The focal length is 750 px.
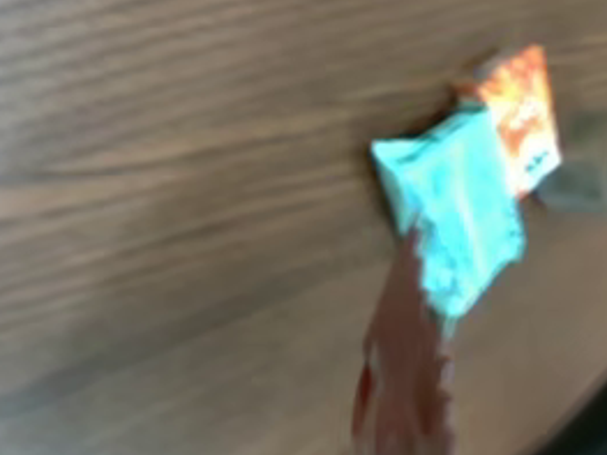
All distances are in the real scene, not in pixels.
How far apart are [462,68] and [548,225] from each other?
5.46 inches

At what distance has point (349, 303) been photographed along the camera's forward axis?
1.244 ft

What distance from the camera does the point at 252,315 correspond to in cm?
34.0

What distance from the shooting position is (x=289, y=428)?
363 mm

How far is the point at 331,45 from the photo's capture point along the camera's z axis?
35.2cm

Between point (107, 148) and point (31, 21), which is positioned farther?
point (107, 148)

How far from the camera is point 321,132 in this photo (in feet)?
1.164

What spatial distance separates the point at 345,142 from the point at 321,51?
43 mm

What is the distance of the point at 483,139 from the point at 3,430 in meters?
0.255

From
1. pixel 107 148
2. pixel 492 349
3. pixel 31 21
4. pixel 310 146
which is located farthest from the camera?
pixel 492 349

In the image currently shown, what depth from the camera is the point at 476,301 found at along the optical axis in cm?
44.9

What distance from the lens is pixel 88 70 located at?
0.923ft

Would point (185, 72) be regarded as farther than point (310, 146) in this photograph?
No

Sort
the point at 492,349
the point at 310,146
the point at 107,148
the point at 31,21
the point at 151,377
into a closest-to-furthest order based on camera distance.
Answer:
the point at 31,21 → the point at 107,148 → the point at 151,377 → the point at 310,146 → the point at 492,349

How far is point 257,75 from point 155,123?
0.053 meters

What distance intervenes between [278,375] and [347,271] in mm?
62

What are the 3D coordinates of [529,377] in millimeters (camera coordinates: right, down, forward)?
(157, 104, 502)

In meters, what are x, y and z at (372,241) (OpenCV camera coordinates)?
(0.036, 0.007, 0.385)

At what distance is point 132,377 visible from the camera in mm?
305

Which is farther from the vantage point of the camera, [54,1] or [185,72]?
[185,72]

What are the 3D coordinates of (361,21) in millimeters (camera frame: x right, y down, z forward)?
(28, -96, 362)

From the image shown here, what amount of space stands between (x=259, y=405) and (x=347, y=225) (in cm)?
9.6

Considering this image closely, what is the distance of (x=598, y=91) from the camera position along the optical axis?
512 millimetres
